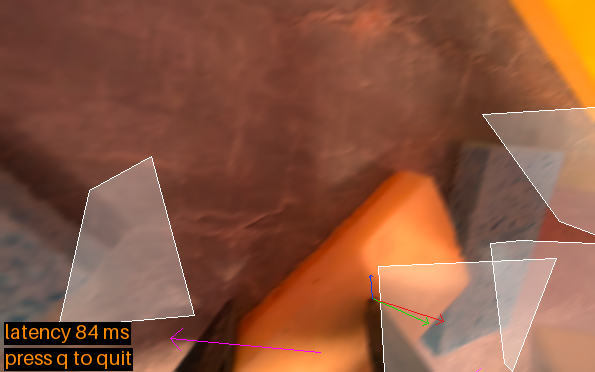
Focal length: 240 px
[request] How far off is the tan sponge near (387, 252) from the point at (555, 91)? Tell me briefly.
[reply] Just about 16.2 centimeters.
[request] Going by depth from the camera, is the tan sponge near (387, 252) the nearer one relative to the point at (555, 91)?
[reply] Yes.
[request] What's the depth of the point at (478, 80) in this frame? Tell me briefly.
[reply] Maybe 11.7 centimeters.
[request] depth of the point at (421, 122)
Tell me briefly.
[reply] It's 11.1 centimeters away.
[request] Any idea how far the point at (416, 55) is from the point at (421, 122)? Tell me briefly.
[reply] It comes to 2.8 centimeters.
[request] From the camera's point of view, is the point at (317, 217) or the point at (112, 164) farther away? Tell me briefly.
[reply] The point at (317, 217) lies farther out.
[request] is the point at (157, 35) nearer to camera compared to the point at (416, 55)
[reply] Yes.
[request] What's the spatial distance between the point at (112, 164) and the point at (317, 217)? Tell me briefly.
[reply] Close to 7.3 centimeters.
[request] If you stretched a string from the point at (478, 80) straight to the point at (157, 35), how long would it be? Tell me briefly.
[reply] About 14.2 centimeters, straight-line.
